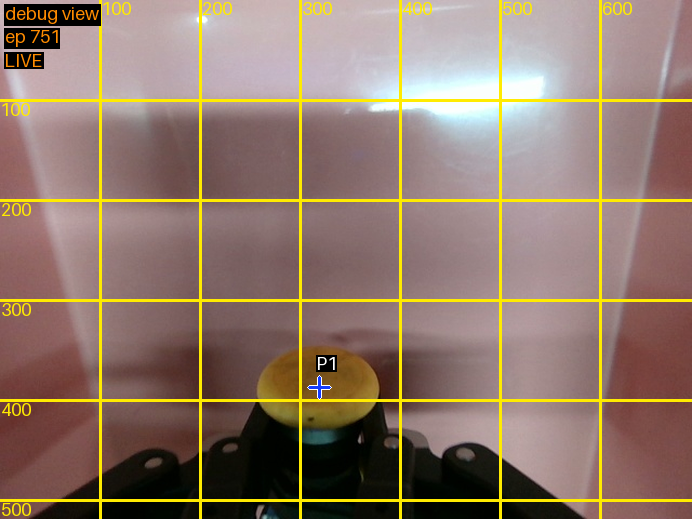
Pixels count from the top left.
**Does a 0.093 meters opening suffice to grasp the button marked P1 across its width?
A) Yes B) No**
A

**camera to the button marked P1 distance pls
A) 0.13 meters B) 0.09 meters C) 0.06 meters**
A

